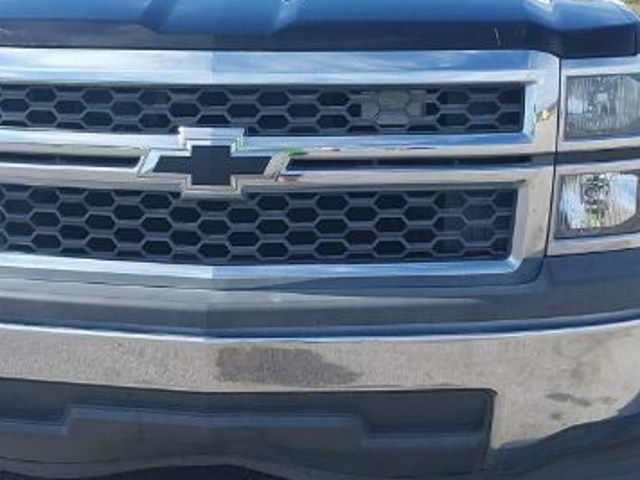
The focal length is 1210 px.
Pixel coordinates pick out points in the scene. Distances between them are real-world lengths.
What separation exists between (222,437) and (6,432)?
49 cm

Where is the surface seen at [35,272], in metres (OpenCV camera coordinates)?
(-0.63, 0.07, 2.66)

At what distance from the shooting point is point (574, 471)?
2802 millimetres

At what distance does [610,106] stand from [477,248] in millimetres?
429

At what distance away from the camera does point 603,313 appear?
265cm

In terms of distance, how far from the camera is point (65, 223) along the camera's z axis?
106 inches

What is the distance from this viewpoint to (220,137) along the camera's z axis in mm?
2574

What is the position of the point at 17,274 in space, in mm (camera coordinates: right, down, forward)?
(-669, 75, 2664)

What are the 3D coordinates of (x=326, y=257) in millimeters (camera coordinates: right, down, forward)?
(13, 38, 2678)

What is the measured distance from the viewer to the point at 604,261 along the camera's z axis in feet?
8.85

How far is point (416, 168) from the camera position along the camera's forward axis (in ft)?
8.52

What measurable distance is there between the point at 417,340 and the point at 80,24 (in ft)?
3.30

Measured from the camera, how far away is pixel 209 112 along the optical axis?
8.52 feet

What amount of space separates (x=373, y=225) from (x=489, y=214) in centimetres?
26

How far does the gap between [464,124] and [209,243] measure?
611 millimetres

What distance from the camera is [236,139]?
8.44ft

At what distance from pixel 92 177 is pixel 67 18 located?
0.37 meters

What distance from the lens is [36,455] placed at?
2.75 meters
